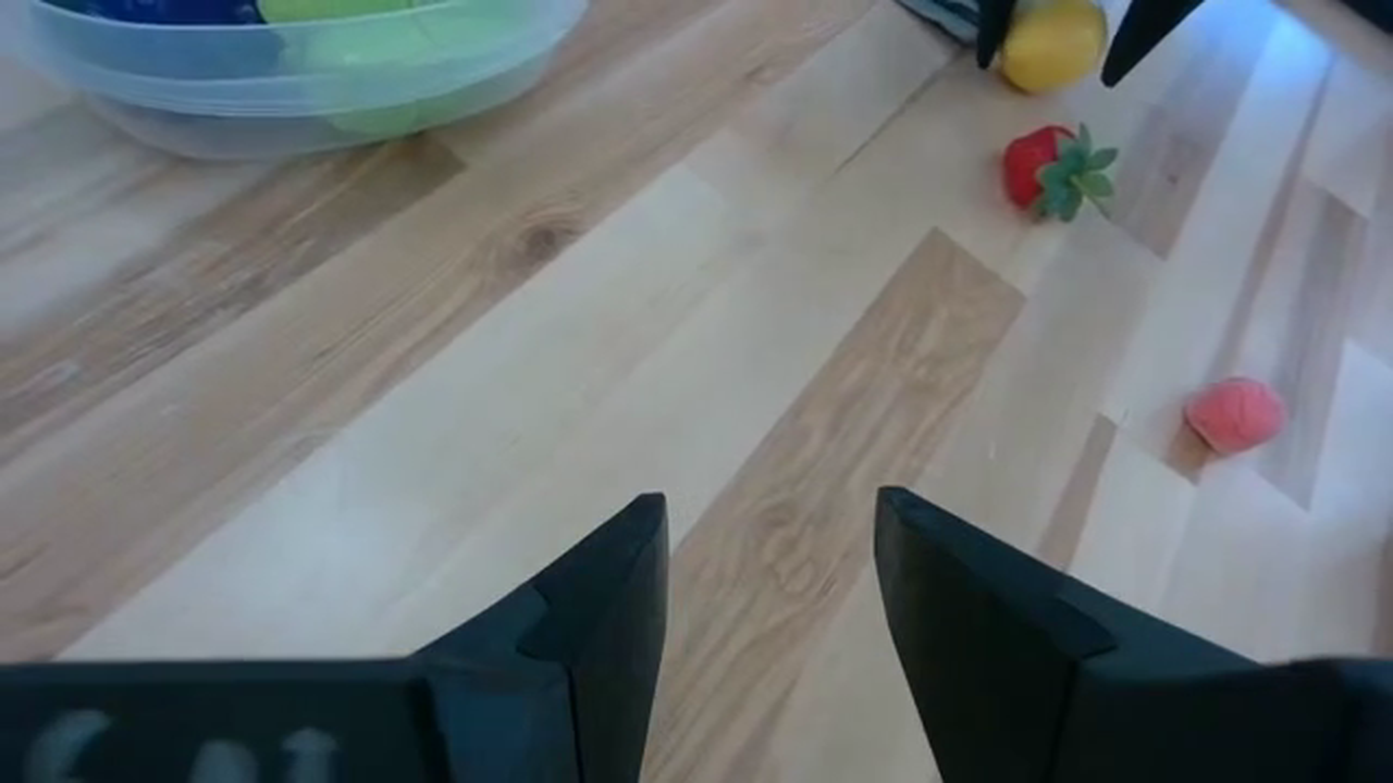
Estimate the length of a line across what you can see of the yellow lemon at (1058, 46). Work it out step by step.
True size ≈ 4.2 cm
Edges: (1004, 46), (1104, 46)
Size in the image = 1104 − 1004 = 100 px
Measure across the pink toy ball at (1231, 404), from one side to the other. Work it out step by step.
True size ≈ 2.6 cm
Edges: (1219, 380), (1252, 446)
Size in the image = √((1252 − 1219)² + (446 − 380)²) = 74 px
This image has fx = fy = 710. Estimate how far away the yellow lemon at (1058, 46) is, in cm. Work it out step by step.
Depth = focal length × true size ÷ size in the image = 710 × 4.2 ÷ 100 = 29.8 cm
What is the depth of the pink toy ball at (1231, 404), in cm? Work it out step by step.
Depth = focal length × true size ÷ size in the image = 710 × 2.6 ÷ 74 = 24.9 cm
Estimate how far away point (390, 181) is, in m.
0.221
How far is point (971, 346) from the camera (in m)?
0.255
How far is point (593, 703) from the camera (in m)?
0.064
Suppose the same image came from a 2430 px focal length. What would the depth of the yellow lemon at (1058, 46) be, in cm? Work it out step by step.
Depth = focal length × true size ÷ size in the image = 2430 × 4.2 ÷ 100 = 102.1 cm
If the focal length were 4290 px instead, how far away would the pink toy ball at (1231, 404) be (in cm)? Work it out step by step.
Depth = focal length × true size ÷ size in the image = 4290 × 2.6 ÷ 74 = 150.7 cm
